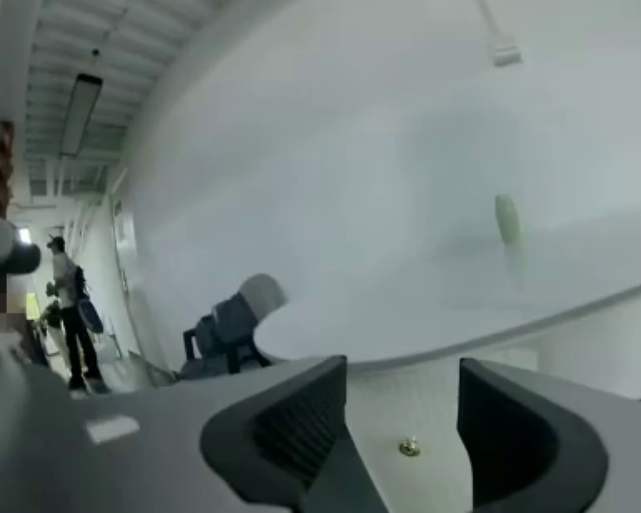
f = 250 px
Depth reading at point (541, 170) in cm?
48.3
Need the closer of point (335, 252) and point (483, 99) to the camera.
point (483, 99)
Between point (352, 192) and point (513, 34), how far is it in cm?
76.6
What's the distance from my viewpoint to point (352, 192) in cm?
86.5
